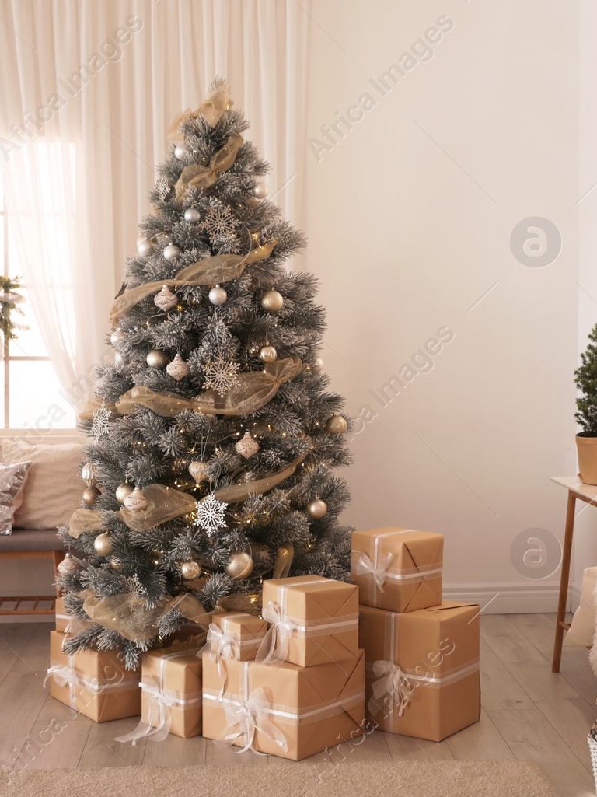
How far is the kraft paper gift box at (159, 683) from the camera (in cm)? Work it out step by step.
Opposite edges: (159, 648), (159, 741)
Real span ≈ 29.8 cm
Span in the image = 741 - 648 = 93 px
Focal length ≈ 870 px
Distance from the camera = focal length · real span / span in the image = 870 · 29.8 / 93 = 278.8 cm
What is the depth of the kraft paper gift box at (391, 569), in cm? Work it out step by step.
Opposite edges: (350, 569), (442, 569)
Real span ≈ 30.3 cm
Span in the image = 442 - 350 = 92 px
Distance from the camera = focal length · real span / span in the image = 870 · 30.3 / 92 = 286.5 cm
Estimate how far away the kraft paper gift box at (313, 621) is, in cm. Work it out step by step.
Opposite edges: (262, 617), (358, 617)
Real span ≈ 29.1 cm
Span in the image = 358 - 262 = 96 px
Distance from the camera = focal length · real span / span in the image = 870 · 29.1 / 96 = 263.7 cm
